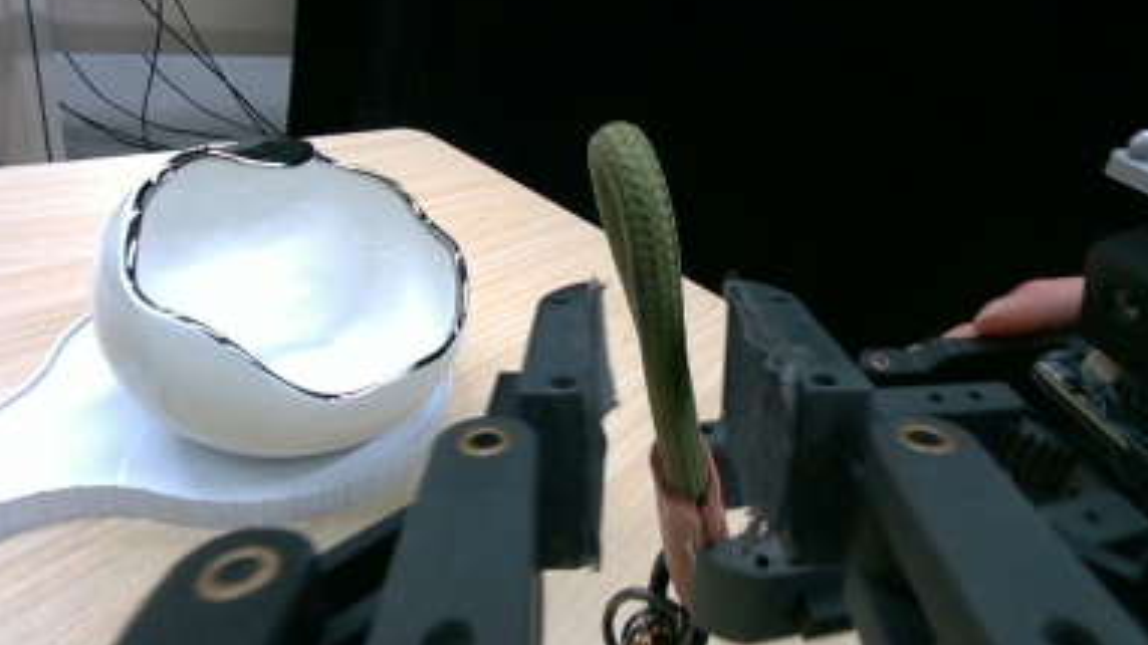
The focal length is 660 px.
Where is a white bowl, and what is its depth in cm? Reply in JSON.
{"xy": [281, 284], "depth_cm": 30.3}
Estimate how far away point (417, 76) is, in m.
1.384
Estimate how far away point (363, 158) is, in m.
0.568
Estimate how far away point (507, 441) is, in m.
0.068
